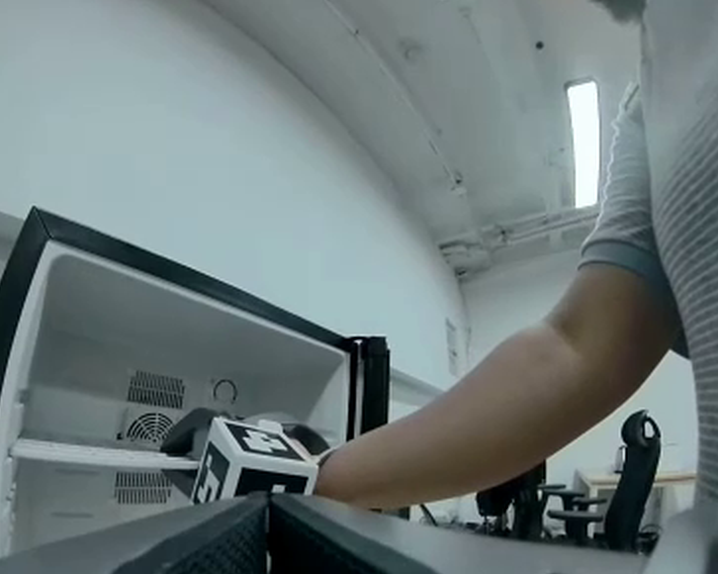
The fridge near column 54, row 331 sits 23.5 cm from the camera.
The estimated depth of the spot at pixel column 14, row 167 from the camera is 41.0 cm.
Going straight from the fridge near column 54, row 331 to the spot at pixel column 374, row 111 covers 225.2 cm.
